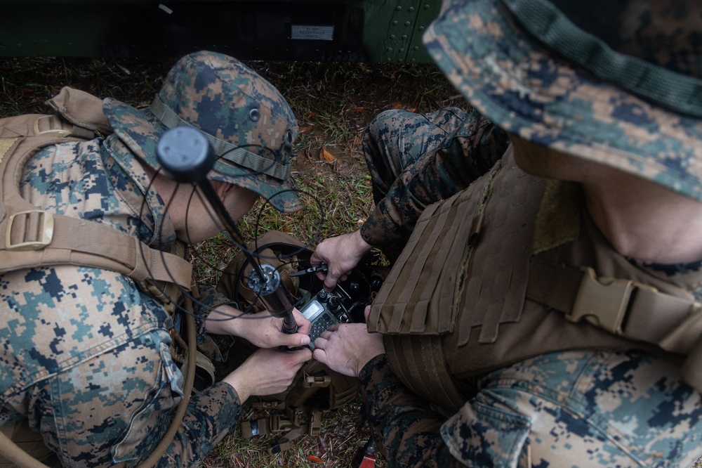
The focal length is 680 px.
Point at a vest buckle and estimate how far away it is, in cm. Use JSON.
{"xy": [604, 301], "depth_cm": 76.2}
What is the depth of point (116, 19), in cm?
143.4
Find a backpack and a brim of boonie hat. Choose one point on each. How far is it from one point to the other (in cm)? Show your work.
Backpack: pixel (312, 374), depth: about 132.4 cm
Brim of boonie hat: pixel (147, 143), depth: about 97.2 cm
Difference in the image plane: about 45.6 cm
Depth difference = 132.4 - 97.2 = 35.2 cm
Distance = sqrt(difference in the image plane^2 + depth difference^2) = sqrt(45.6^2 + 35.2^2) = 57.6 cm
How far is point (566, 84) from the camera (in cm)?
65.8
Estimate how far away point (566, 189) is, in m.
0.850
